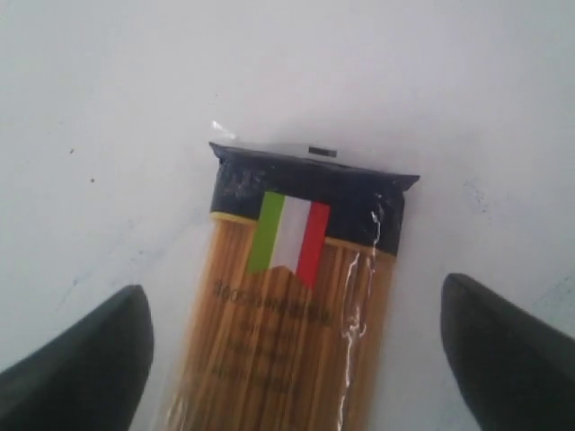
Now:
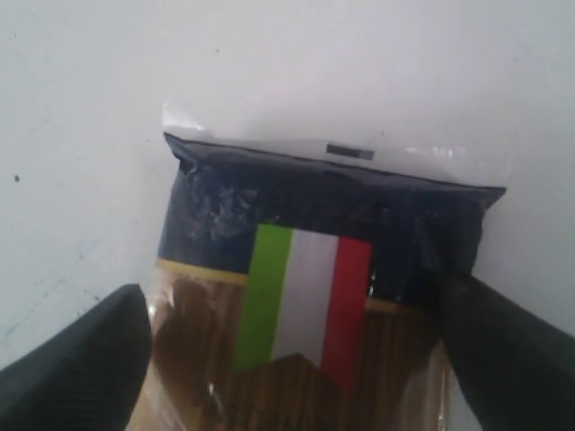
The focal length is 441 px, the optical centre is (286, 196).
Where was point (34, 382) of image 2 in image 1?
on the gripper
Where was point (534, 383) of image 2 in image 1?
on the gripper
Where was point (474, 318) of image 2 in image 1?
on the gripper
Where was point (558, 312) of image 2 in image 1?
[414, 261]
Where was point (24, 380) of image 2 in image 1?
on the gripper
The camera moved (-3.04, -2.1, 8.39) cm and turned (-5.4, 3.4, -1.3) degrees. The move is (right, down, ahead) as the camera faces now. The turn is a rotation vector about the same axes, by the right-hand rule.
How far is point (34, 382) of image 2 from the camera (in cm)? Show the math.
Match in image 1: it moves with the camera, so can't triangulate
Depth ≈ 7.5 cm
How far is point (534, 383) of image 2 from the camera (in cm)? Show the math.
Match in image 1: it moves with the camera, so can't triangulate
Depth ≈ 7.7 cm
